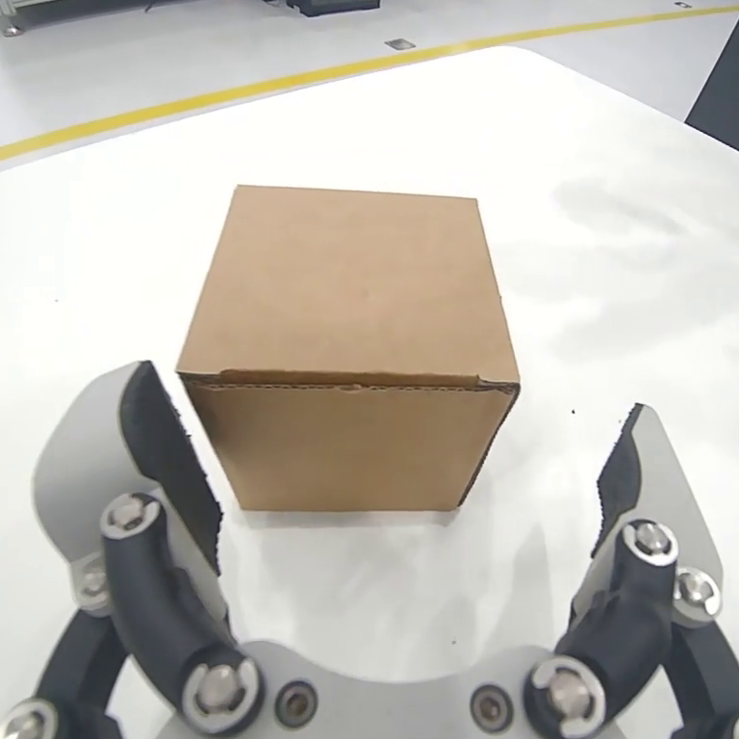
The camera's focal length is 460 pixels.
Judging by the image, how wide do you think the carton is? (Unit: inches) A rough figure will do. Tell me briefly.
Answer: The width across the carton works out to 3 in.
